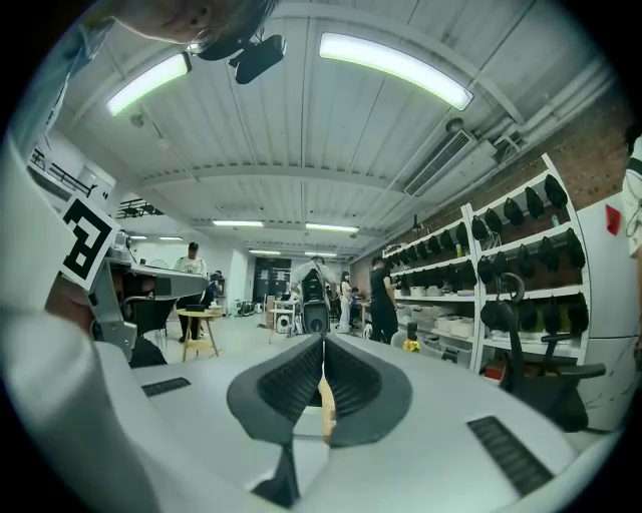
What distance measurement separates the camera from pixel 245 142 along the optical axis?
1.69 meters

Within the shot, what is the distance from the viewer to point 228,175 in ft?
6.67

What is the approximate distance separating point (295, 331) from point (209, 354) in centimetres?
172.8

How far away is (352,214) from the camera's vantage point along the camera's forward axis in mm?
3756

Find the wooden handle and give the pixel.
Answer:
(325, 406)

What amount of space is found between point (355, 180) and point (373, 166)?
14.68 inches

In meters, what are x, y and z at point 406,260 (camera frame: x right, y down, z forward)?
(1.457, 0.015, 2.477)

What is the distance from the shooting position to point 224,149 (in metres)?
1.74

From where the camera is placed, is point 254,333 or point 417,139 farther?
point 254,333

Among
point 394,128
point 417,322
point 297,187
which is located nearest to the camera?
point 394,128

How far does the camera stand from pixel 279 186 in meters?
2.71

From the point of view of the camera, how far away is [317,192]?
2.91 meters

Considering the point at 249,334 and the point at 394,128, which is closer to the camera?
the point at 394,128

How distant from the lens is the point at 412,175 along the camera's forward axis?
219.1cm

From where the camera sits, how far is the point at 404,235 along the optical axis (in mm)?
3646

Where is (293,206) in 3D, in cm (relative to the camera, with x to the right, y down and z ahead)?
(-72.5, -124.2, 344.7)

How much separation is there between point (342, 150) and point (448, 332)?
2.82 m

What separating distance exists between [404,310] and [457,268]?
3.768ft
